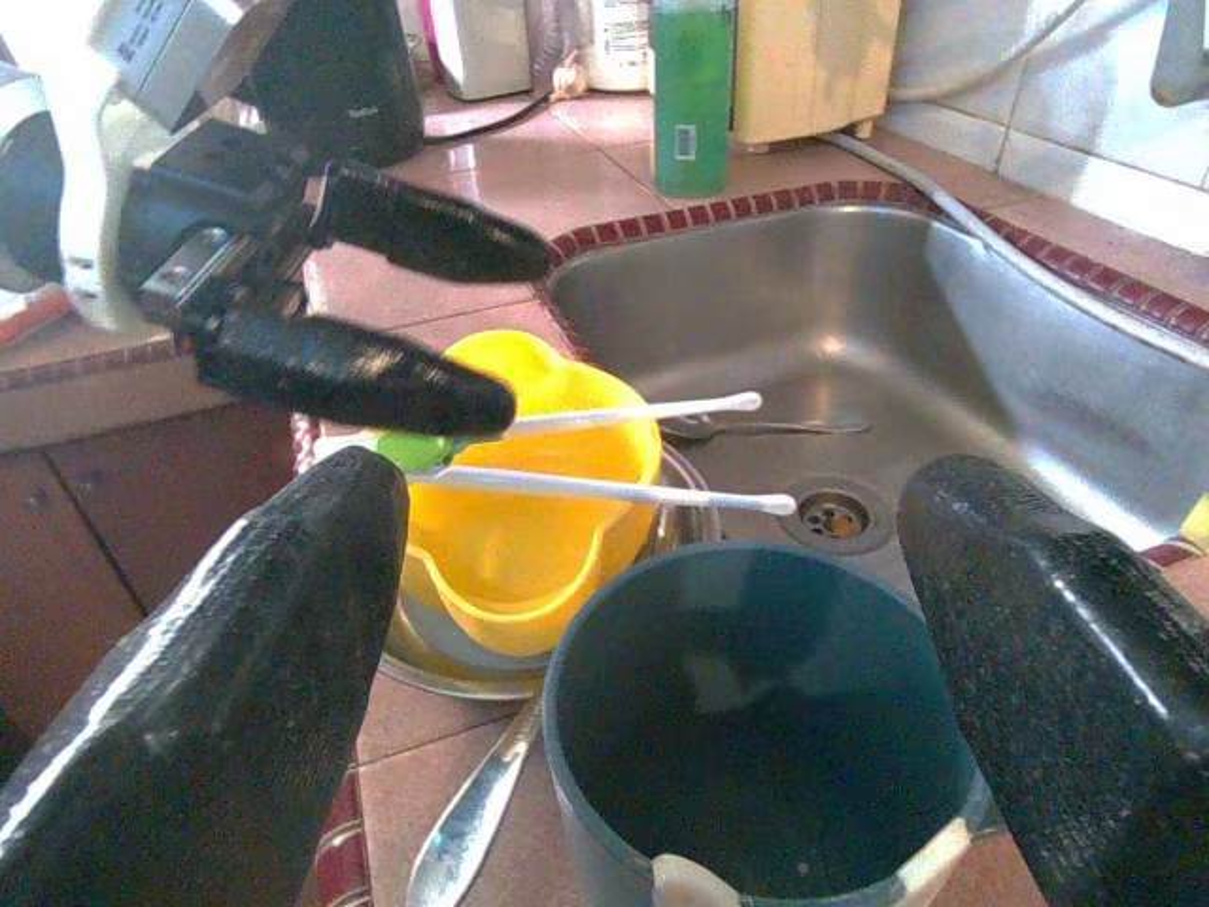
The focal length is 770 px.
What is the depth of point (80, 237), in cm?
18.4
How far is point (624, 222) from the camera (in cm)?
59.3
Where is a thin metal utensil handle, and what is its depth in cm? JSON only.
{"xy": [450, 858], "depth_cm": 18.6}
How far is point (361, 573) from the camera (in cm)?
8.1
